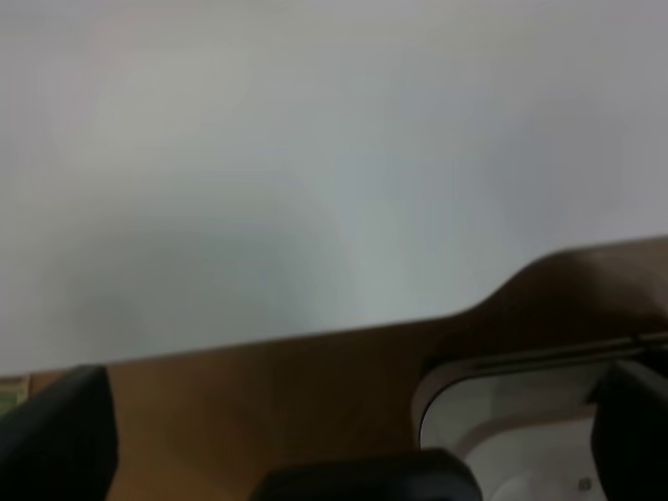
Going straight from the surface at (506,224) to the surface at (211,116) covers 16cm.
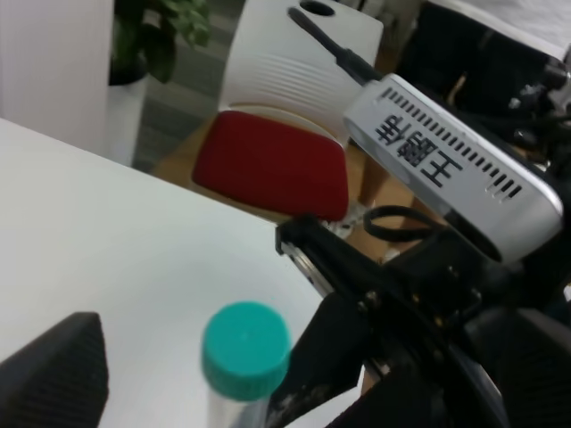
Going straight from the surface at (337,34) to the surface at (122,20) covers 52cm.
